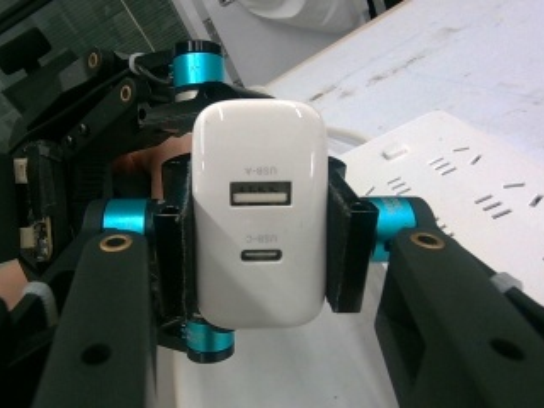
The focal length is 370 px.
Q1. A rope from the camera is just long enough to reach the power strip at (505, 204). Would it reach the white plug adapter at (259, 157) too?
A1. yes

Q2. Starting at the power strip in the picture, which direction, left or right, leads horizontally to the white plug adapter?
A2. left

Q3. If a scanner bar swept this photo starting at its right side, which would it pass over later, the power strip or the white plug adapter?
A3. the white plug adapter

